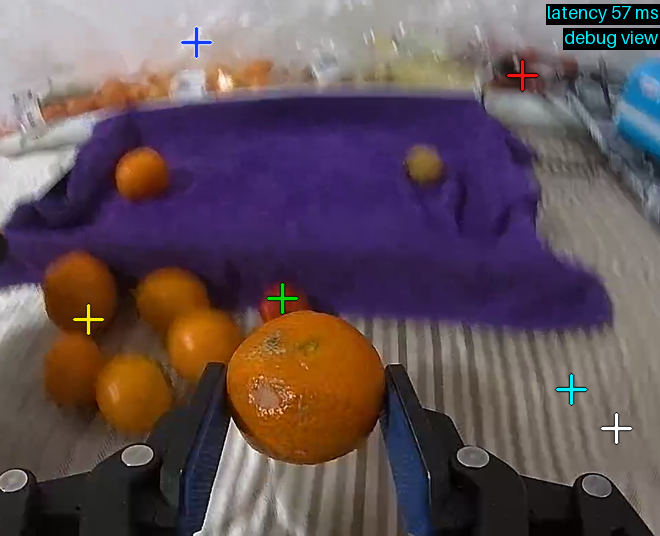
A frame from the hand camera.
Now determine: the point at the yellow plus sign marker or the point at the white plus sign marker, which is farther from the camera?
the point at the yellow plus sign marker
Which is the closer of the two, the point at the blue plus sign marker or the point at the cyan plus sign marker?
the point at the cyan plus sign marker
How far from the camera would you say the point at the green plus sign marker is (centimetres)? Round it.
~19 cm
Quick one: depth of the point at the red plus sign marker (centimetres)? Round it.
~34 cm
